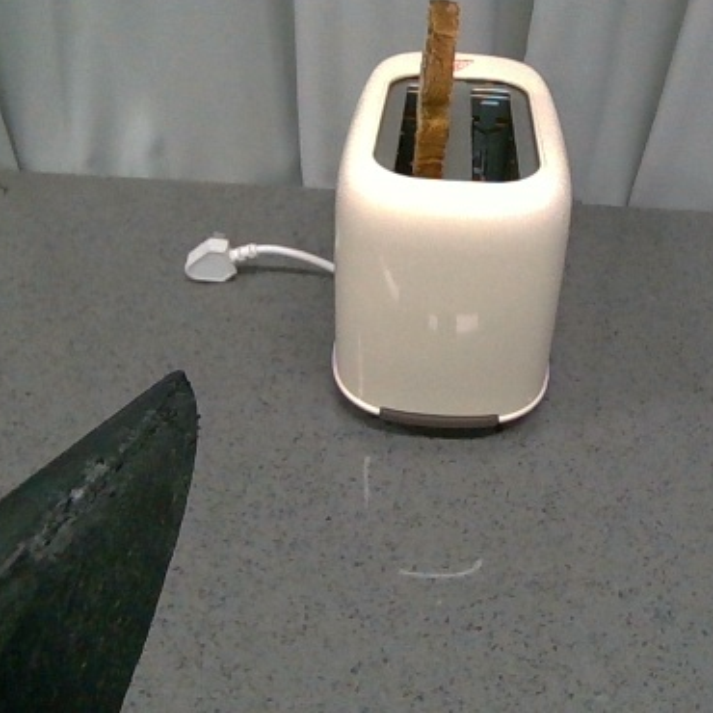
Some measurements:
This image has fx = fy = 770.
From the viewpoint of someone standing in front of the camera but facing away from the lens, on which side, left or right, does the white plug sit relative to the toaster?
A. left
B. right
A

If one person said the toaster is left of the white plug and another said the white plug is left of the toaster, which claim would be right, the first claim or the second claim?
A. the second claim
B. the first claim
A

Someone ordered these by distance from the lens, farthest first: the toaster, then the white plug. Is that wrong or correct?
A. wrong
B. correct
A

